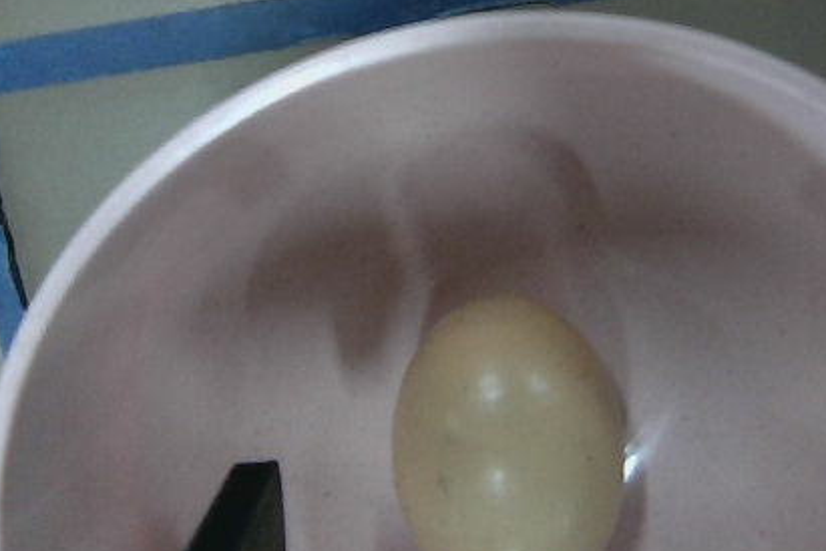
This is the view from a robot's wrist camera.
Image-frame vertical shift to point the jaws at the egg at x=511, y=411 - up
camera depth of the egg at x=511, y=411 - 16 cm
